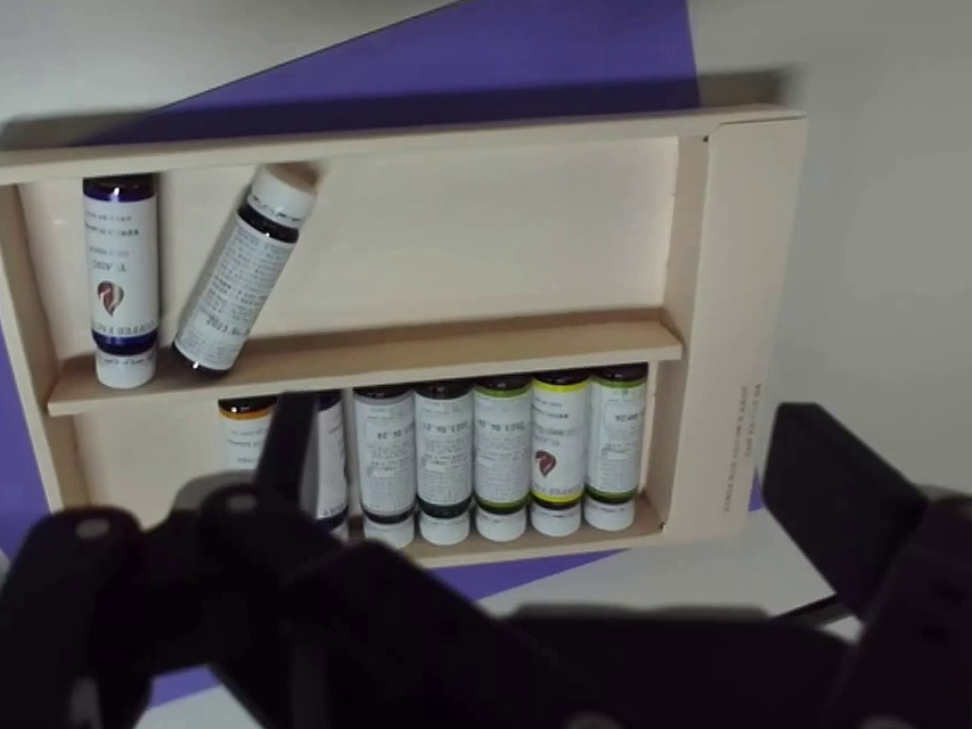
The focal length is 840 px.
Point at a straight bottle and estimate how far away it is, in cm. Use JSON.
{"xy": [123, 260], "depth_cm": 28.6}
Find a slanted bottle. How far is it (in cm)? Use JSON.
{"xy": [244, 271], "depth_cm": 29.7}
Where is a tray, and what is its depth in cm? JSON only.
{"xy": [734, 318], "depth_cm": 32.1}
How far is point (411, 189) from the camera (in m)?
0.311
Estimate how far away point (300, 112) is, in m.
0.296
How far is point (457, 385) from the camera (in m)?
0.331
